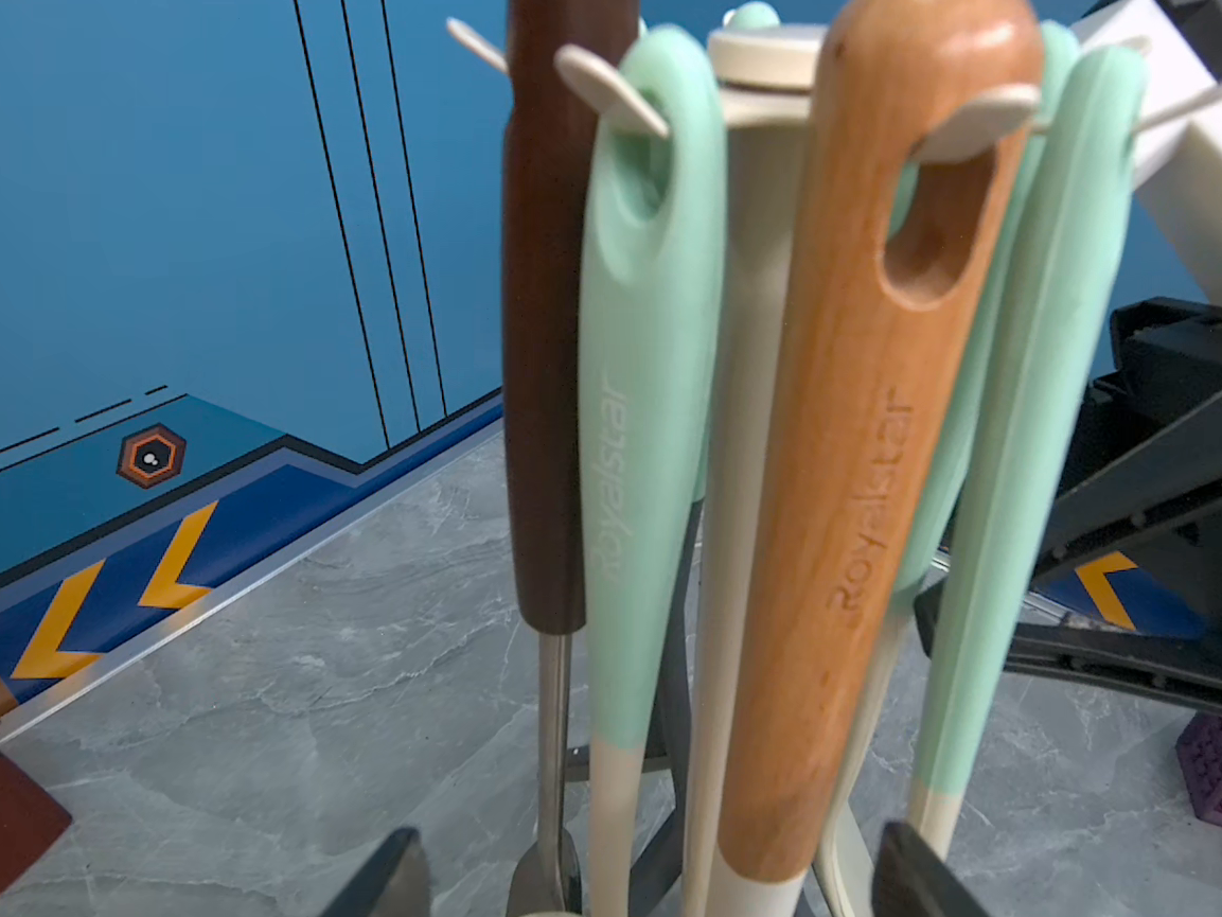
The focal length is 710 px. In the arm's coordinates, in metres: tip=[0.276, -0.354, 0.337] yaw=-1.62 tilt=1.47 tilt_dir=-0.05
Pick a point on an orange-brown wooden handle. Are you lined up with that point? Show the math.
Orange-brown wooden handle: pixel (935, 35)
Spot straight below the gripper: below the image
Error right in the image ~ 0.021 m
Error up in the image ~ 0.021 m
Image right, in the arm's axes = (cos(yaw), sin(yaw)) = (cos(-1.62), sin(-1.62)) = (-0.049, -0.999)
Image up, in the arm's axes = (-sin(yaw), cos(yaw)) = (0.999, -0.049)
Move = error right * image right + error up * image up = 0.021 * (-0.049, -0.999) + 0.021 * (0.999, -0.049) = (0.020, -0.022) m
New position = tip + move = (0.276, -0.354) + (0.020, -0.022) = (0.296, -0.376) m
Distance to move = sqrt(0.020**2 + (-0.022)**2) = 0.030 m
Lined up (within 0.02 m)? 0.030 >= 0.02, so no
